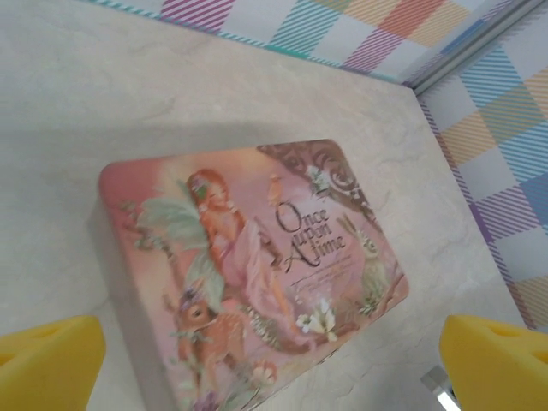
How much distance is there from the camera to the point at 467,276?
0.55m

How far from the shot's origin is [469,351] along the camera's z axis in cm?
8.2

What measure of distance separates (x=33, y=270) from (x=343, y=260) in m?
0.24

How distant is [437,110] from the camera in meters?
0.77

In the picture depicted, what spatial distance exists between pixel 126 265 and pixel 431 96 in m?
0.79

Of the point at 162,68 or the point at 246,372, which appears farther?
the point at 162,68

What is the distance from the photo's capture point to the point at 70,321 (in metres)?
0.08

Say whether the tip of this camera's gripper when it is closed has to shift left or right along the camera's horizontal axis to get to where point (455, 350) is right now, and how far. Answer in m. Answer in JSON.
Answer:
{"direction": "right", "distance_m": 0.048}

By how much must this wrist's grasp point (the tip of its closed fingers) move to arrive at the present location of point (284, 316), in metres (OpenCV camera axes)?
(0.010, 0.044, 0.150)

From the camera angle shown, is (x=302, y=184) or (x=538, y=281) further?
(x=538, y=281)

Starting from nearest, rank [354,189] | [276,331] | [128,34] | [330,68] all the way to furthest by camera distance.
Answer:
1. [276,331]
2. [354,189]
3. [128,34]
4. [330,68]

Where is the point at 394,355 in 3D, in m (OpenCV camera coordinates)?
(0.150, 0.178, 0.399)

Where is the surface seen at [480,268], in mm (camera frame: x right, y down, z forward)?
(374, 109, 589)

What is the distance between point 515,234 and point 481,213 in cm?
7.2

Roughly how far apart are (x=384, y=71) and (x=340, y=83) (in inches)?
6.82

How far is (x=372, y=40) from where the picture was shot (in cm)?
59.9

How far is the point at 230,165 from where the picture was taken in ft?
0.89

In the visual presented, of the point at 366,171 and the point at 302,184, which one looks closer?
the point at 302,184

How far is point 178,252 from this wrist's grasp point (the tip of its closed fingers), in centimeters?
13.9

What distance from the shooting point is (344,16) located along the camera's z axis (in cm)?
52.8

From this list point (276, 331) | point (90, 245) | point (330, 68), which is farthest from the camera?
point (330, 68)

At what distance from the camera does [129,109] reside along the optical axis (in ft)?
1.12

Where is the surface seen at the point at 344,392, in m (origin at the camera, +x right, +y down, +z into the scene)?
(0.078, 0.191, 0.343)

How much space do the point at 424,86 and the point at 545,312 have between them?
0.52 m

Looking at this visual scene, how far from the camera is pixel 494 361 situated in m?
0.07

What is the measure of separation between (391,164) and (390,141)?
55 millimetres

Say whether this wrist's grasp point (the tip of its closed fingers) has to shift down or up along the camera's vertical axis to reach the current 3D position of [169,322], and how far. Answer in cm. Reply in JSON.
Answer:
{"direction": "down", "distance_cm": 3.4}
